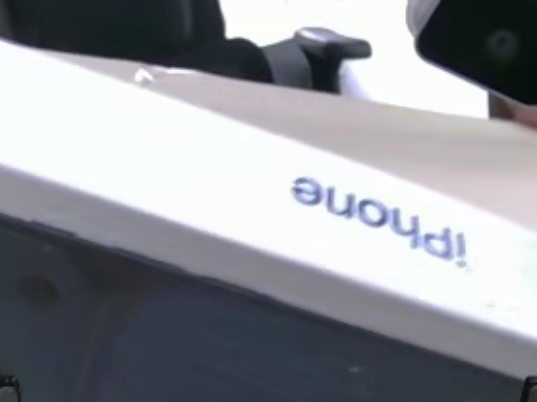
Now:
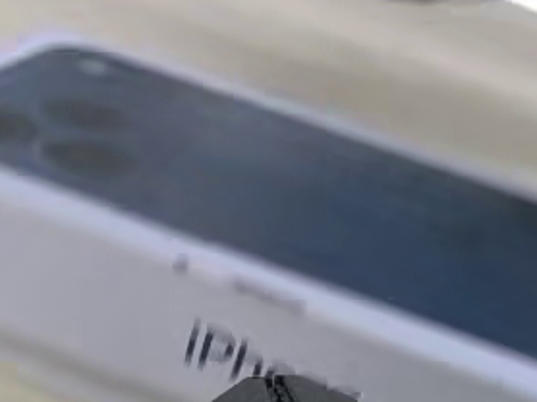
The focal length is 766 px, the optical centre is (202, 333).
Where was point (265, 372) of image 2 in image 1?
hidden
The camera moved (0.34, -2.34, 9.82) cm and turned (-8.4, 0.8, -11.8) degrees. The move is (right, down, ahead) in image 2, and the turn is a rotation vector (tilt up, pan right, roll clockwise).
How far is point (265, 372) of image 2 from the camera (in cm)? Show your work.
In image 1: hidden, so can't triangulate
Depth by eye ≈ 12.2 cm
